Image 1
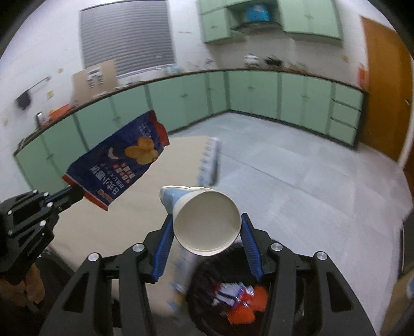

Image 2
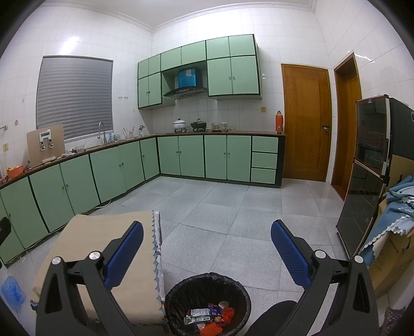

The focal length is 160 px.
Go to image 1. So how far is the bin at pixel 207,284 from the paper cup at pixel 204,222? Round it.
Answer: ~18 inches
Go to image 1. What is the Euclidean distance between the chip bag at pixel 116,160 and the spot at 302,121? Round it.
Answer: My estimate is 87 inches.
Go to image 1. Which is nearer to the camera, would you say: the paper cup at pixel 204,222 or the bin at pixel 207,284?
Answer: The closer one is the paper cup.
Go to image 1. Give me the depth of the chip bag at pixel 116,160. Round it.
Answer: 6 inches from the camera.
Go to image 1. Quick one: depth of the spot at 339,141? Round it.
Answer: 57 inches.
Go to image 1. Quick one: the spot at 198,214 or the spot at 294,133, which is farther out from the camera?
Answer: The spot at 294,133 is further.
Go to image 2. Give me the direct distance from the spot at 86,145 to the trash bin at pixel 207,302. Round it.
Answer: About 100 inches, straight-line.
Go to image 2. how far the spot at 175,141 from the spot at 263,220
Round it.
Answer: Approximately 75 inches.
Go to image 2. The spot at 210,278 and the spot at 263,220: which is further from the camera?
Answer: That would be the spot at 263,220.
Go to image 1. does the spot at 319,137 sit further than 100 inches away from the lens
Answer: no
